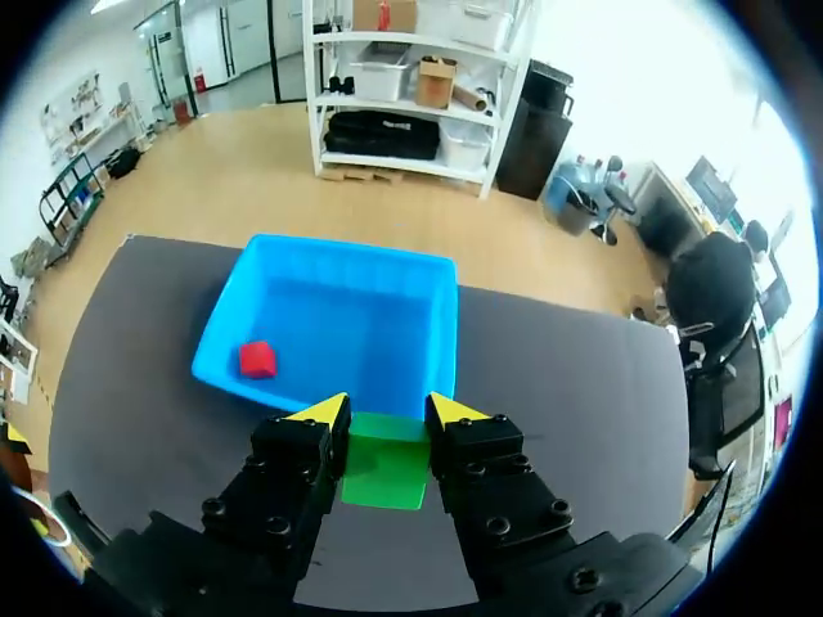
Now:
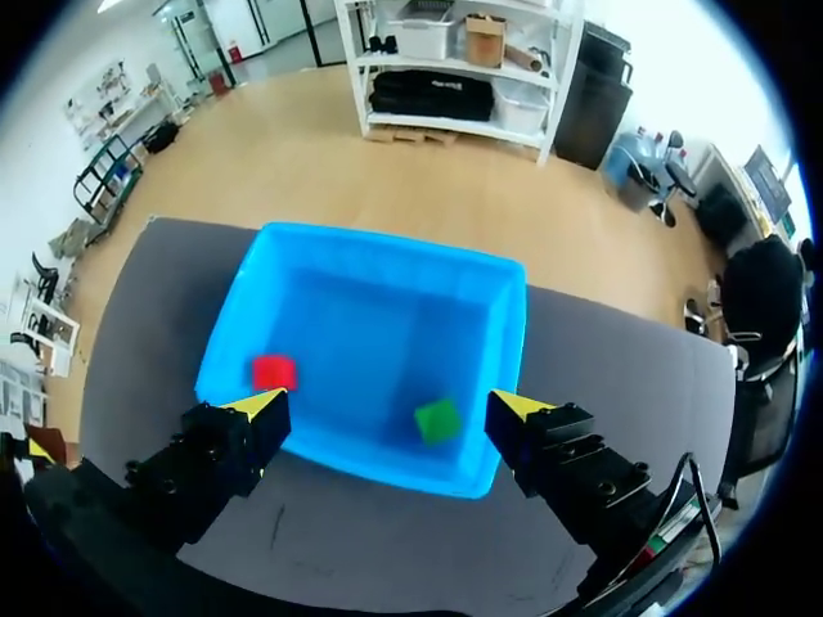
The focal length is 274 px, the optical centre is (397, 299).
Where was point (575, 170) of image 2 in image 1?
[516, 201]
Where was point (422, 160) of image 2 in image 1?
[370, 197]
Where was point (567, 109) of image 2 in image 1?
[509, 145]
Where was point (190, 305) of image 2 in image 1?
[172, 311]
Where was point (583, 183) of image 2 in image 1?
[523, 213]
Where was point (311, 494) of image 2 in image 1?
hidden
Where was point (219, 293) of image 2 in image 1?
[200, 301]
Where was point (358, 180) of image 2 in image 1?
[310, 217]
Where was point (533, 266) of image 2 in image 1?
hidden
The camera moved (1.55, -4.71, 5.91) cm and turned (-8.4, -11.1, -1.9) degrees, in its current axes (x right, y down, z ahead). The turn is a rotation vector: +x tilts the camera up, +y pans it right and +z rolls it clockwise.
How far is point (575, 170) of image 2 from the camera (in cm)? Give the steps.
Same point in image 1: (516, 201)
Lens distortion: too large to triangulate
Depth ≈ 129.4 cm
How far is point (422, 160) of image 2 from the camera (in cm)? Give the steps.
Same point in image 1: (370, 197)
Lens distortion: too large to triangulate
Depth ≈ 136.5 cm
